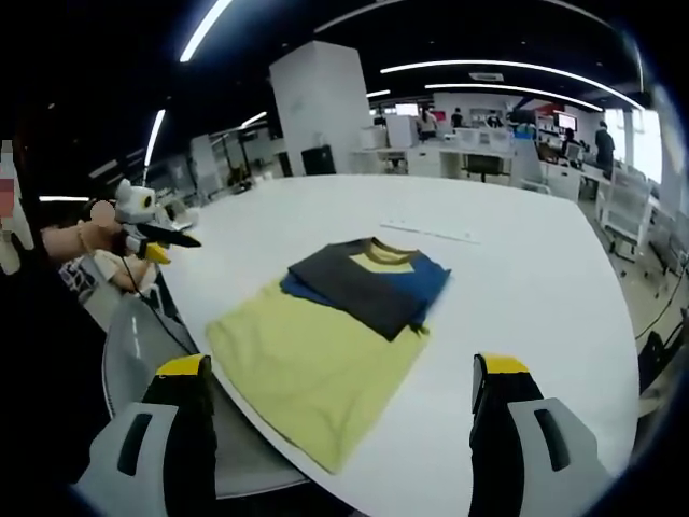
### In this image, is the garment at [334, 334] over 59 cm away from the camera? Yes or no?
No

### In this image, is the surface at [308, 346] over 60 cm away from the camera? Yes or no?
No

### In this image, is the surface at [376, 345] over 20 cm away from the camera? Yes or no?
Yes

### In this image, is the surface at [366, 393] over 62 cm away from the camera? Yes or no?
No

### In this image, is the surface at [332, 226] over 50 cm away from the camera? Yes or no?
Yes

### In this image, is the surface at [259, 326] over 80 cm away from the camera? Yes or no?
No

